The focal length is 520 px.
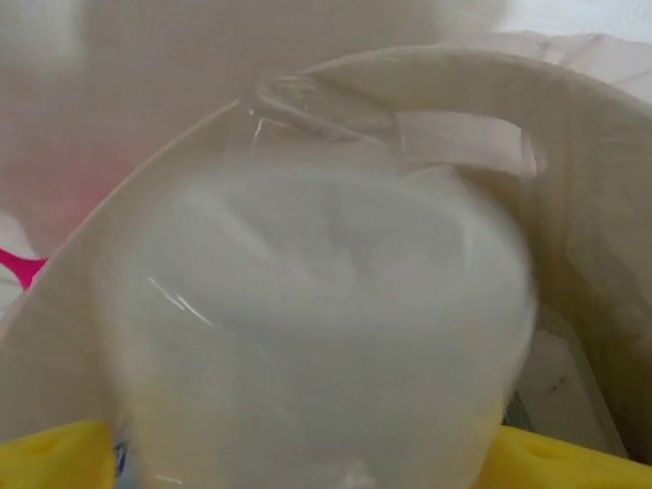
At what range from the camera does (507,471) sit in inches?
3.21

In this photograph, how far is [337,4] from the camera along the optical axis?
10.22 inches

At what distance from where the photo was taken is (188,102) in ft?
0.98

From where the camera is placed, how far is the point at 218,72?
28.5cm

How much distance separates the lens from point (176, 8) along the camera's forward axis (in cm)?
25.5

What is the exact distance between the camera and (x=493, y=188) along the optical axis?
8.45 inches

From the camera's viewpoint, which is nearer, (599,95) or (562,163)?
(599,95)

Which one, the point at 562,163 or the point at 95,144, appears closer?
the point at 562,163

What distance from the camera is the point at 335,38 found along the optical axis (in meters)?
0.28

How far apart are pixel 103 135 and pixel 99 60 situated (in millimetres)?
55

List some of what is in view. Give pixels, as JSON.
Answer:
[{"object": "clear bottle", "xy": [316, 352]}]

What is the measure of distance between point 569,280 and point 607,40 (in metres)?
0.09

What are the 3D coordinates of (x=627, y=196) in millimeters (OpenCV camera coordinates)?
(88, -14, 158)

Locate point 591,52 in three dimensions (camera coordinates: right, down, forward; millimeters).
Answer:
(70, -51, 143)

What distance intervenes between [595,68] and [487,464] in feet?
0.35

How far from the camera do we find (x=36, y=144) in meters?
0.32

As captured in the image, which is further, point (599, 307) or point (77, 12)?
point (77, 12)

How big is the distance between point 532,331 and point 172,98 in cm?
22.7
